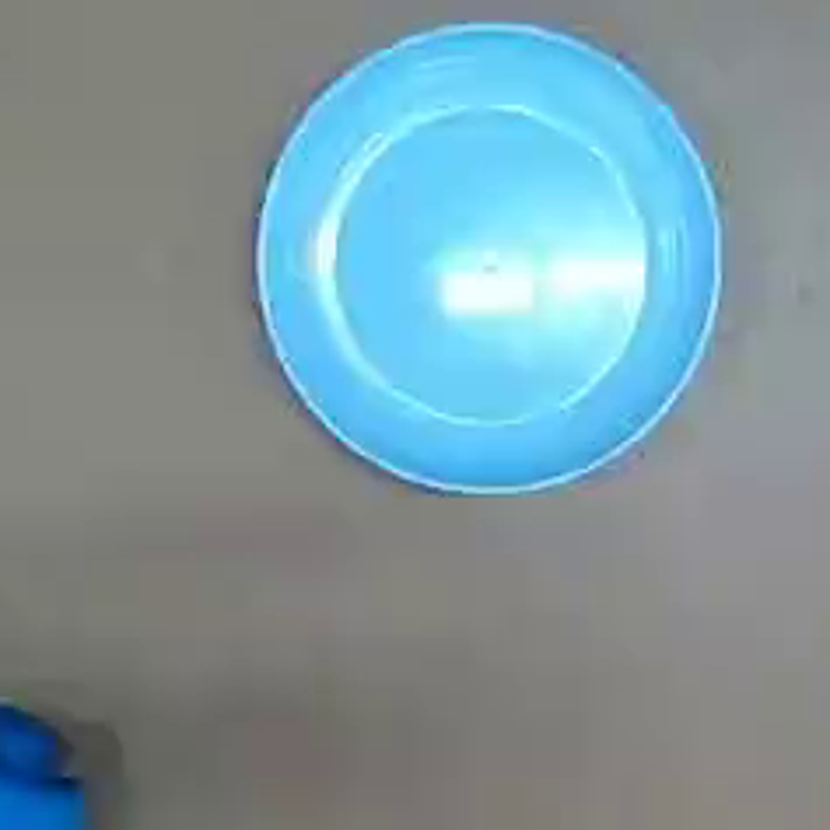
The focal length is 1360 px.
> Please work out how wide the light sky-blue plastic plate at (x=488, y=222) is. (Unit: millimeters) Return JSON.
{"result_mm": 199}
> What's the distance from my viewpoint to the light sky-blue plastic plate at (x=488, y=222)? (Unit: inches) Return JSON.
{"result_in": 23.4}
